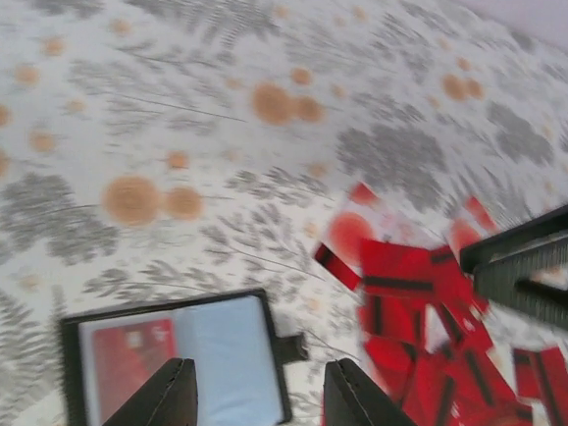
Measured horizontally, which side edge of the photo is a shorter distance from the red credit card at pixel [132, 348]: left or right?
left
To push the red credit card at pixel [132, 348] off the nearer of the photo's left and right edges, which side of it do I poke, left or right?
right
